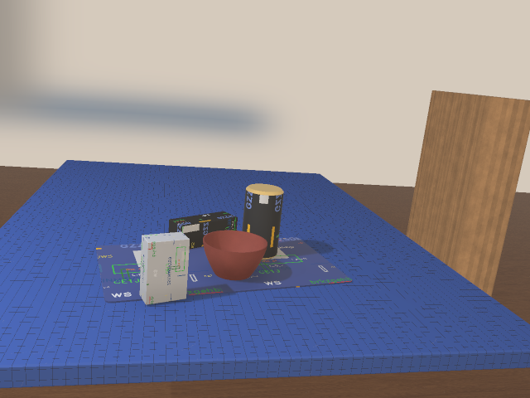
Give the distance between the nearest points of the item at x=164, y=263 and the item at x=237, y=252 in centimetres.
about 5.7 centimeters

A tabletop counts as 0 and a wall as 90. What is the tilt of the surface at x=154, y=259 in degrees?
about 90°

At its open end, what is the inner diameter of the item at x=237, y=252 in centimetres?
about 9.9 centimeters

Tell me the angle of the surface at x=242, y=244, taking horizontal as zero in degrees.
about 70°

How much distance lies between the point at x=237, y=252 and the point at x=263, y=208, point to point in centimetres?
about 12.3 centimeters

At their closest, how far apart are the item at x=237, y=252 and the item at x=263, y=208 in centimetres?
about 1.8 centimeters

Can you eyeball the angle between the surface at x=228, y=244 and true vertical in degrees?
about 21°

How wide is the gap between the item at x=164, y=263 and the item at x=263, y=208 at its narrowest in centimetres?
about 17.4 centimeters

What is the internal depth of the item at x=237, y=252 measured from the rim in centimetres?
about 4.8 centimeters

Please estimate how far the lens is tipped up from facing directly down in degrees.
about 75°

